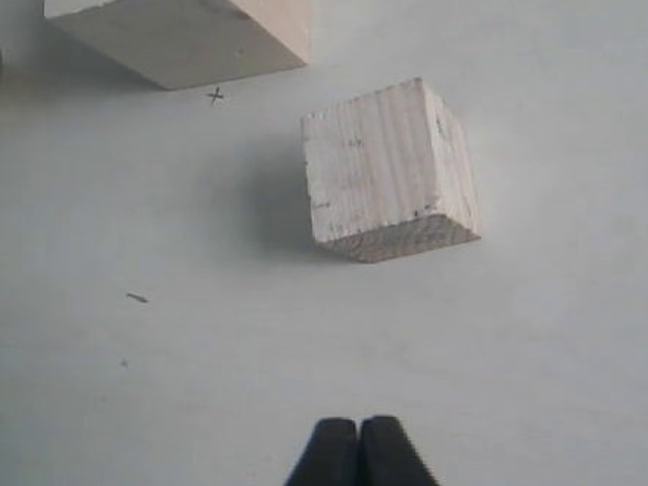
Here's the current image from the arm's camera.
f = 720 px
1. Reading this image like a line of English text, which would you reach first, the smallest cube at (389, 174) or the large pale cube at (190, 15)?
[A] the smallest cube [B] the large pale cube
B
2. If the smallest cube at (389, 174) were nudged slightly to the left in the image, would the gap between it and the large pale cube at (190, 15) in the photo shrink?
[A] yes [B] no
A
